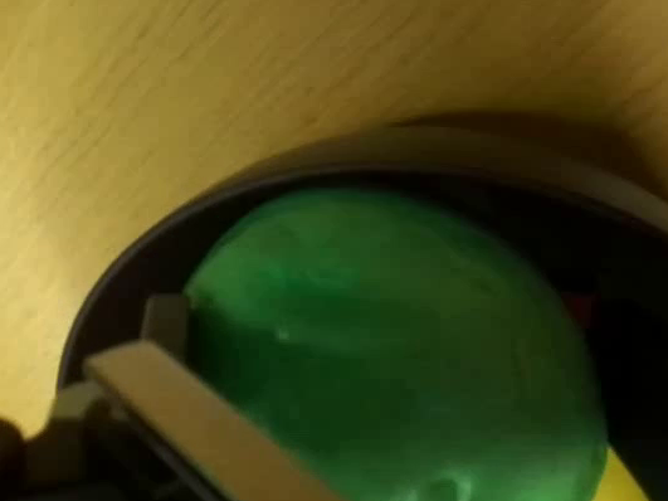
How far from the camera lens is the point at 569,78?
0.709 feet

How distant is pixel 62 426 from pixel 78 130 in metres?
0.148

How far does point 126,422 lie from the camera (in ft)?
0.376

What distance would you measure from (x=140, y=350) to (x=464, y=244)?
5.7cm

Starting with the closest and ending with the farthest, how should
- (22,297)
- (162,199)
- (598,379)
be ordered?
(598,379)
(162,199)
(22,297)

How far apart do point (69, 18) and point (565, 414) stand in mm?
161

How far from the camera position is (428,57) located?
220mm

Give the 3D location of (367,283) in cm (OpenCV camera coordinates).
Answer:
(0.5, 0.5, 14.6)

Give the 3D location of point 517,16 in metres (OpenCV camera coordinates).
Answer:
(0.040, -0.052, 0.211)

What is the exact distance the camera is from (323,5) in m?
0.219

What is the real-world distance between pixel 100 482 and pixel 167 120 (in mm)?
149

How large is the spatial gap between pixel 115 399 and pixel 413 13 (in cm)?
13.2

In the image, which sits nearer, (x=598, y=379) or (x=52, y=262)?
(x=598, y=379)

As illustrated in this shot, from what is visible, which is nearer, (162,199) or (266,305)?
(266,305)

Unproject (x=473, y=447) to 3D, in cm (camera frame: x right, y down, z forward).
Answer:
(2.0, 2.9, 14.0)

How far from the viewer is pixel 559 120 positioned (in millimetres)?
221

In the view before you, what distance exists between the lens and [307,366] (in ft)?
0.463

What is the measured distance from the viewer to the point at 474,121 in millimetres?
226

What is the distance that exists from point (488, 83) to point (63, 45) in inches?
4.37

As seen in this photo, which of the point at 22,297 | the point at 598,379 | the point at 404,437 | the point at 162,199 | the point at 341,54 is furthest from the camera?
the point at 22,297

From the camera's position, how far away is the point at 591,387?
0.156m

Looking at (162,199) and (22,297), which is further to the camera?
(22,297)

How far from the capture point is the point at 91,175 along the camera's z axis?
0.849ft
